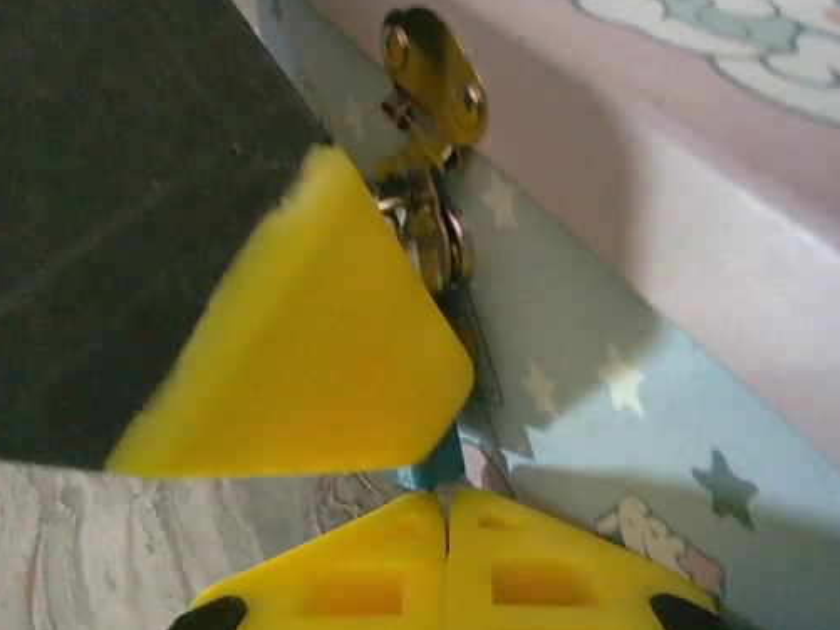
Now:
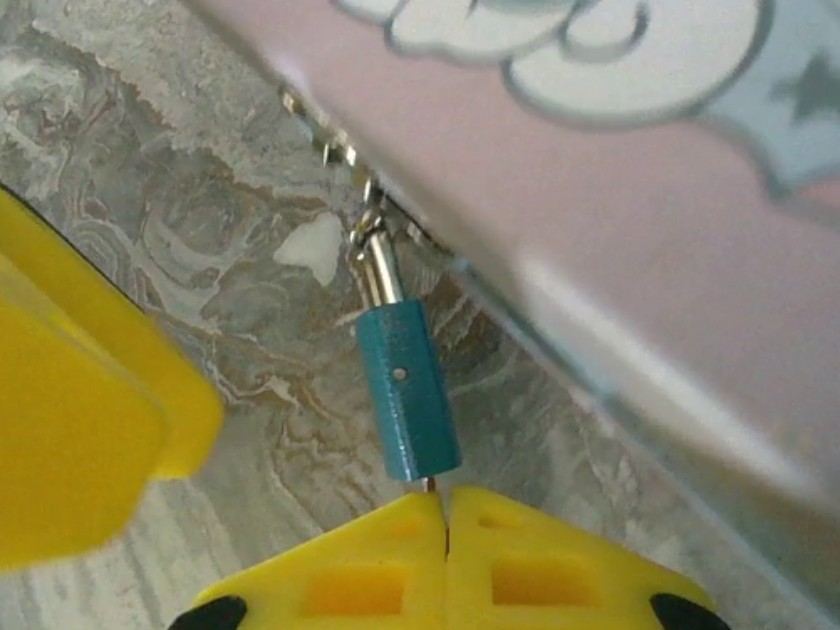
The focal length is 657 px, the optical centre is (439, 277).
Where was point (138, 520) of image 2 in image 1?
[187, 536]
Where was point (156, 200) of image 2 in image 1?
hidden
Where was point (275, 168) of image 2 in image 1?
hidden
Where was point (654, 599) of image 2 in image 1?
on the gripper
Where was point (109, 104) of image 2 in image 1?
hidden
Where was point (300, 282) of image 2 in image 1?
hidden
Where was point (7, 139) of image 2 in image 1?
hidden
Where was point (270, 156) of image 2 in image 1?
hidden
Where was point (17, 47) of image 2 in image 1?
hidden
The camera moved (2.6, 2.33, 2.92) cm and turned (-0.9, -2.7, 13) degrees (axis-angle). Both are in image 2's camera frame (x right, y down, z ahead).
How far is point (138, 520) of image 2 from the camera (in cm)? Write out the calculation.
Same point in image 1: (187, 536)
Lens distortion: small
Corrected for the turn = (187, 536) rotated by (0.9, 2.7, -13) degrees = (285, 566)
Shift in x = 285 - 138 = 147 px
Pixels from centre = 285 - 439 = -154 px
Depth = (focal length · move right - pixels from centre · move ahead) / shift = (657 · 2.6 - (-154) · 2.92) / 147 = (1708.2 - (-449.68)) / 147 = 2157.88 / 147 = 14.7 cm
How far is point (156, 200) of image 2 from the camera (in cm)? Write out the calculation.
Same point in image 1: hidden, so can't triangulate
Depth ≈ 20.0 cm
